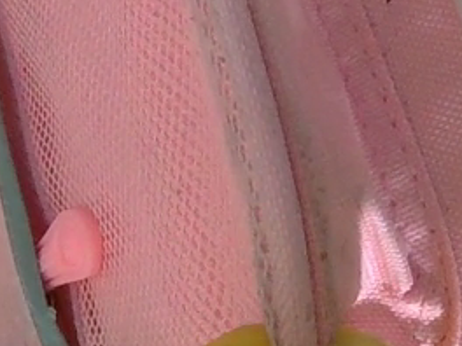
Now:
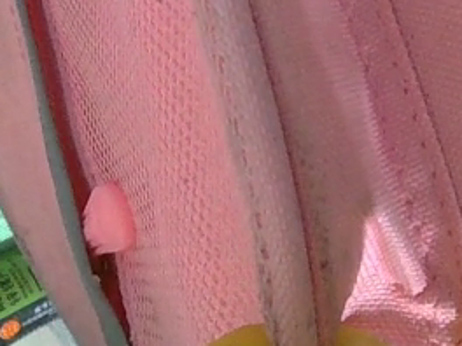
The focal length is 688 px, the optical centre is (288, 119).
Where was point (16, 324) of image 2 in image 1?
out of view
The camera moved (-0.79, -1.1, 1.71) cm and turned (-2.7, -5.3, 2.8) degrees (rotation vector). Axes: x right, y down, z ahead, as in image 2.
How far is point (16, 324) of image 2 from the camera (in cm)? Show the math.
Same point in image 1: out of view, so can't triangulate
Depth by eye ≈ 40.0 cm
